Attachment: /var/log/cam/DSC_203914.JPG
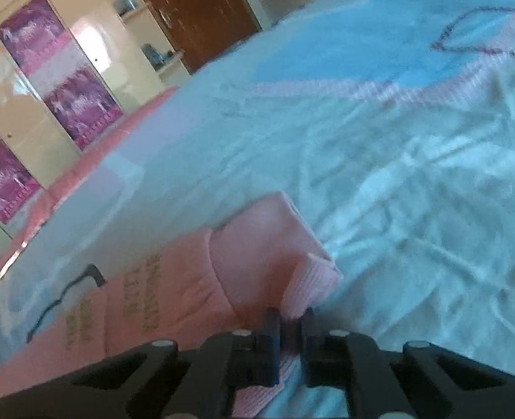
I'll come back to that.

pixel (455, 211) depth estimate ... 12.1 cm.
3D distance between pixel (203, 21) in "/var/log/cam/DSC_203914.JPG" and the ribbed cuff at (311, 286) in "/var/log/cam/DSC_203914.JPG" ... 337.9 cm.
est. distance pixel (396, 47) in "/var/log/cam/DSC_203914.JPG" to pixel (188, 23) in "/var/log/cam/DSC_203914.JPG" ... 316.8 cm.
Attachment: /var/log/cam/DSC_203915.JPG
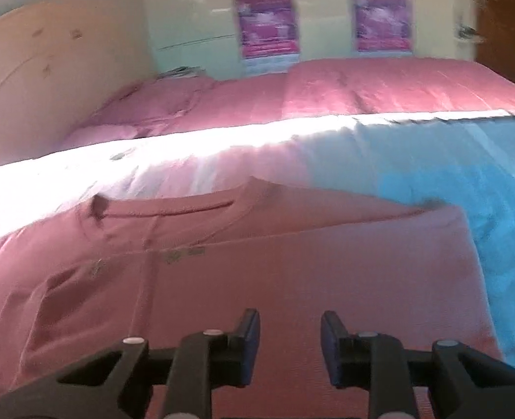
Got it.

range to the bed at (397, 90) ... 119.6 cm.
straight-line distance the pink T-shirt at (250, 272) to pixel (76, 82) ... 157.3 cm.
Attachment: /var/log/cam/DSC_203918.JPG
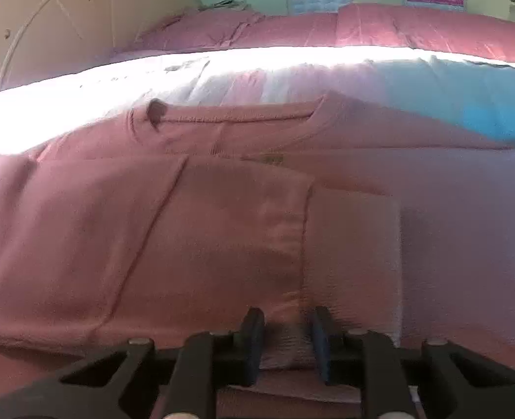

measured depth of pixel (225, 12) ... 179.2 cm.
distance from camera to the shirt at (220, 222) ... 20.2 cm.
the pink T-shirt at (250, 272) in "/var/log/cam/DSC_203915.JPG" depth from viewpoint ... 25.4 cm.
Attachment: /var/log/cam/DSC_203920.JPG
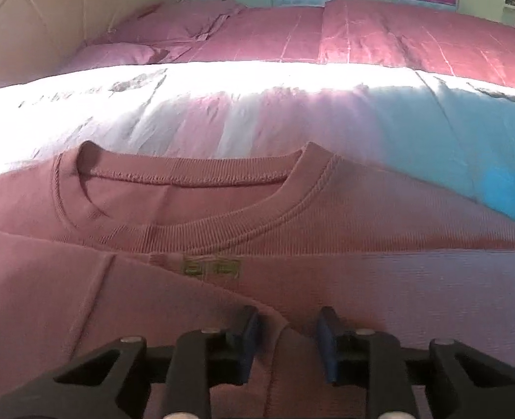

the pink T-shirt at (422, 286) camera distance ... 15.7 cm.
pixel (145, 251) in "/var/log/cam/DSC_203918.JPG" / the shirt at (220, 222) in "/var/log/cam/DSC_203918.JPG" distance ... 4.5 cm.
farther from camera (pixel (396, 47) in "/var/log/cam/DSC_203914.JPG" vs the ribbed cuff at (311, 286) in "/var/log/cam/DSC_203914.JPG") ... Pixel (396, 47) in "/var/log/cam/DSC_203914.JPG".
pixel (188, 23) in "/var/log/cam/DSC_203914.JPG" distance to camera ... 291.9 cm.
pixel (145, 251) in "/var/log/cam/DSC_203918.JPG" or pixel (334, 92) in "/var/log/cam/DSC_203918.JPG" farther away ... Pixel (334, 92) in "/var/log/cam/DSC_203918.JPG".
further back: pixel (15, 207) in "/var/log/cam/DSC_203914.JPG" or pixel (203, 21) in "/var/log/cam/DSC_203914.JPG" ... Pixel (203, 21) in "/var/log/cam/DSC_203914.JPG".
